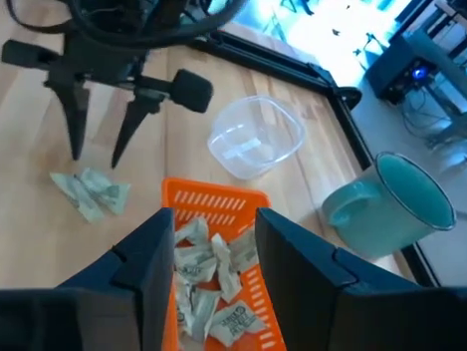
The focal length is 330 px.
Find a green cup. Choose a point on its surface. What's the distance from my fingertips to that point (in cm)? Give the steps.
Where the fingertips would meet: pixel (222, 224), depth ~ 10.9 cm
Green cup: pixel (390, 207), depth ~ 35.5 cm
Forward = object depth - fingertip depth = 35.5 - 10.9 = 24.6 cm
Right of the fingertips ~ 20.9 cm
Down from the fingertips ~ 2.4 cm
Distance = sqrt(forward**2 + right**2 + down**2) = sqrt(24.6**2 + 20.9**2 + 2.4**2) = 32.4 cm
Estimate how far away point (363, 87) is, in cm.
322.3
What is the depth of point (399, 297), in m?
0.04
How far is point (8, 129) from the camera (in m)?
0.33
